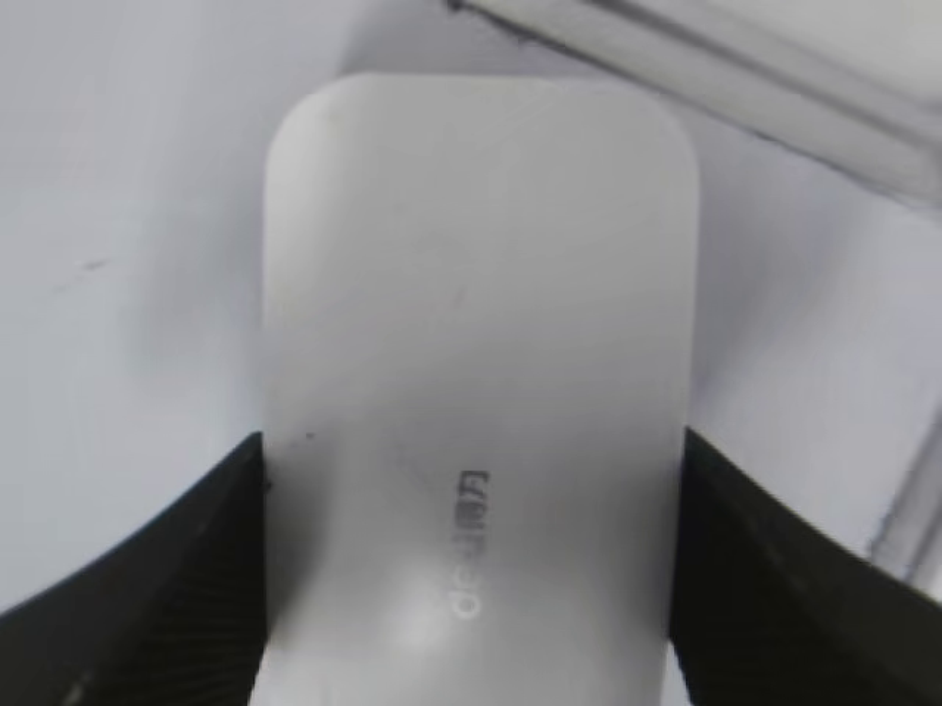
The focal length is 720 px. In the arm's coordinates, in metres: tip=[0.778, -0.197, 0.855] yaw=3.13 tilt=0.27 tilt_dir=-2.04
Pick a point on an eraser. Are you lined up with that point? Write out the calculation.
Eraser: at (479, 369)
Spot straight below the gripper: (467, 477)
Gap right in the picture ≈ 0.000 m
Gap up in the picture ≈ 0.022 m
Picture right, in the arm's axes = (cos(yaw), sin(yaw)) = (cos(3.13), sin(3.13)) = (-1.000, 0.012)
Picture up, in the arm's axes = (-sin(yaw), cos(yaw)) = (-0.012, -1.000)
Move = gap right · picture right + gap up · picture up = 0.000 · (-1.000, 0.012) + 0.022 · (-0.012, -1.000) = (0.000, -0.022) m
Goal = tip + move = (0.778, -0.197) + (0.000, -0.022) = (0.778, -0.219) m
Length of the move = √(0.000² + (-0.022)²) = 0.022 m
Lined up (within 0.02 m)? 0.022 ≥ 0.02, so no
